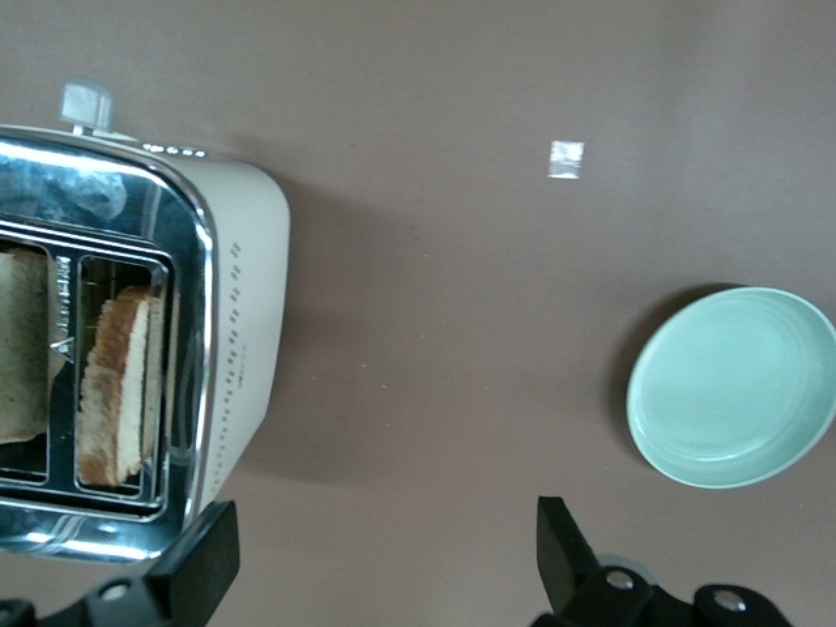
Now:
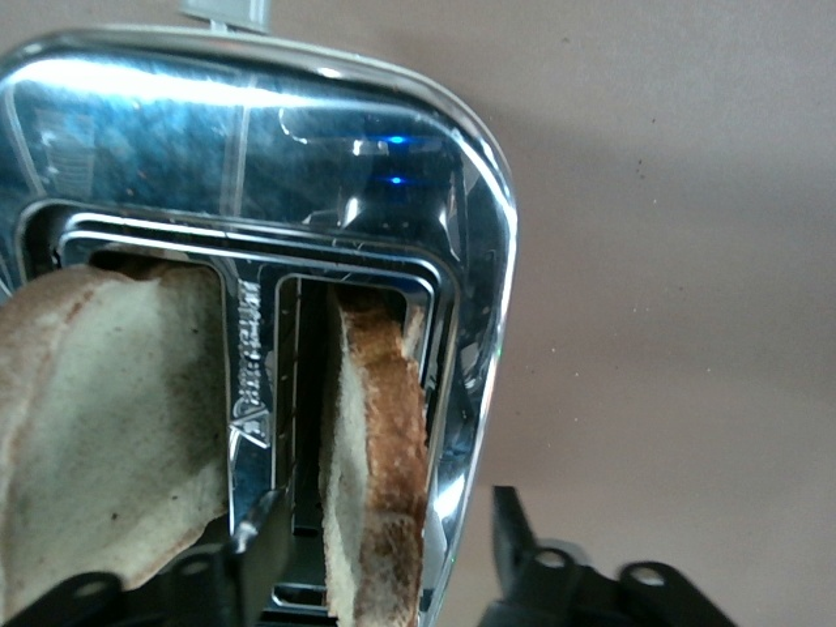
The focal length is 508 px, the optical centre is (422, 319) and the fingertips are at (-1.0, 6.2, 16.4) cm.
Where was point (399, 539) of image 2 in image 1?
[107, 382]
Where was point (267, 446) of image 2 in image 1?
[72, 362]
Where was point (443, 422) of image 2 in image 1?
[176, 346]
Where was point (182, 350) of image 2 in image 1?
[28, 302]
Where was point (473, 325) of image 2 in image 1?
[188, 288]
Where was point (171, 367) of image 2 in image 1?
[18, 310]
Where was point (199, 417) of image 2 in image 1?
[39, 352]
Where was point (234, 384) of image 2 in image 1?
[53, 321]
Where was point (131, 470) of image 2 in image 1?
out of view
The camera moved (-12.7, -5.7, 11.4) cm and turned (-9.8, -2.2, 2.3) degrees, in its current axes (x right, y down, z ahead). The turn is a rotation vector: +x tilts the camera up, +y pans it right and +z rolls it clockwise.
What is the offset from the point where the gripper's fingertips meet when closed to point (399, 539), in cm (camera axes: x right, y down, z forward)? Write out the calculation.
Same point in image 1: (107, 382)
Lens distortion: small
Without the rotation = (107, 382) rotated by (9.8, 2.2, -2.3) degrees = (137, 306)
Parallax in x = 137 − 399 = -262 px
Pixels from centre = 137 − 422 = -285 px
Depth = (focal length × move right − pixels from centre × move ahead) ÷ parallax = (508 × (-12.7) − (-285) × 11.4) ÷ (-262) = (-6451.6 − (-3249)) ÷ (-262) = -3202.6 ÷ (-262) = 12.2 cm
Right of the camera = (x − centre x) × depth ÷ focal length = (399 − 422) × 12.2 ÷ 508 = -0.6 cm
Down from the camera = (y − centre y) × depth ÷ focal length = (539 − 319) × 12.2 ÷ 508 = 5.3 cm
Offset = (right, down, depth) − fingertips = (-0.6, 5.3, 12.2) − (-1.0, 6.2, 16.4) = (0.4, -0.9, -4.2) cm
Between the fingers? maybe
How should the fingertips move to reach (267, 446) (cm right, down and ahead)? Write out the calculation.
Same point in image 1: (72, 362)
Lens distortion: small
Without the rotation = (72, 362) rotated by (9.8, 2.2, -2.3) degrees = (101, 288)
Parallax in x = 101 − 267 = -166 px
Pixels from centre = 101 − 422 = -321 px
Depth = (focal length × move right − pixels from centre × move ahead) ÷ parallax = (508 × (-12.7) − (-321) × 11.4) ÷ (-166) = (-6451.6 − (-3659.4)) ÷ (-166) = -2792.2 ÷ (-166) = 16.8 cm
Right of the camera = (x − centre x) × depth ÷ focal length = (267 − 422) × 16.8 ÷ 508 = -5.1 cm
Down from the camera = (y − centre y) × depth ÷ focal length = (446 − 319) × 16.8 ÷ 508 = 4.2 cm
Offset = (right, down, depth) − fingertips = (-5.1, 4.2, 16.8) − (-1.0, 6.2, 16.4) = (-4.1, -2.0, 0.4) cm
Between the fingers? no
